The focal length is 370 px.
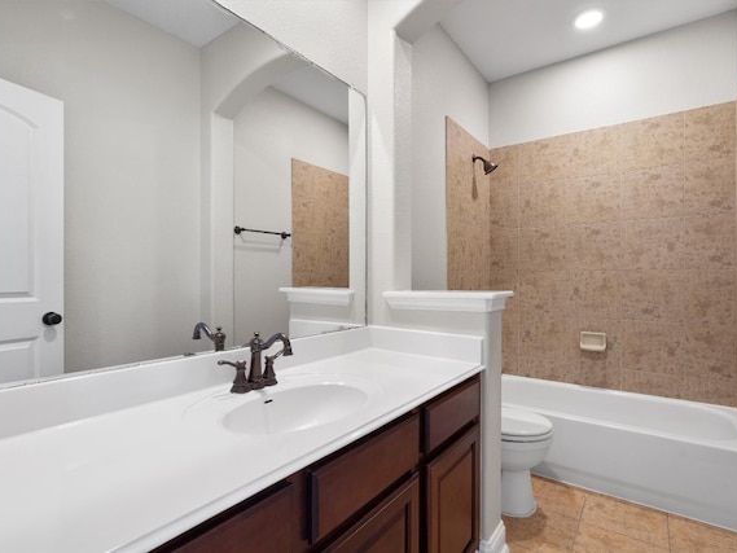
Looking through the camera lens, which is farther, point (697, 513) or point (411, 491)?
point (697, 513)

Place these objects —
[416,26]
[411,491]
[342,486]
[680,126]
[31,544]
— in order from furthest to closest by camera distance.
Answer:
[680,126] > [416,26] > [411,491] > [342,486] > [31,544]

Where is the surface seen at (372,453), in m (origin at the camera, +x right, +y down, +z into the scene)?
(0.01, 0.41, 0.86)

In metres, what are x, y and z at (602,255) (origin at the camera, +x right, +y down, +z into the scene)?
(1.65, -0.15, 2.56)

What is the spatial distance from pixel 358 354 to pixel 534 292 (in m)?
1.81

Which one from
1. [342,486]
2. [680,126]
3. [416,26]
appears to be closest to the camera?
[342,486]

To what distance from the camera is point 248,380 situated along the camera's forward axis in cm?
112

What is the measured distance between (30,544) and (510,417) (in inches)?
82.8

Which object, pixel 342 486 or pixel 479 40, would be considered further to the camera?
pixel 479 40

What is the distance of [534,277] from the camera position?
2825 millimetres

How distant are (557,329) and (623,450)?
3.06 ft

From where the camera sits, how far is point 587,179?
262 cm

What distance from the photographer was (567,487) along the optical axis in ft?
6.92

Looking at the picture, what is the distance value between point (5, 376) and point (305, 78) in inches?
52.1

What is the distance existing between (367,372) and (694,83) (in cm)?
274

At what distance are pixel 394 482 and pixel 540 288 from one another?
227cm

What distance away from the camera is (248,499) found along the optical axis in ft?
1.98

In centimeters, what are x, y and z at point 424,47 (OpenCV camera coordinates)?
(33, -135, 217)

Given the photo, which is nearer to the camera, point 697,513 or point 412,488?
point 412,488

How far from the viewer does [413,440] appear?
1.01 meters

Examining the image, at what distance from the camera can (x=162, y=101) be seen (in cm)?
107

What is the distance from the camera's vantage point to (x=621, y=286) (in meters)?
2.51

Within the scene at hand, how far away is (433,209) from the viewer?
224 cm
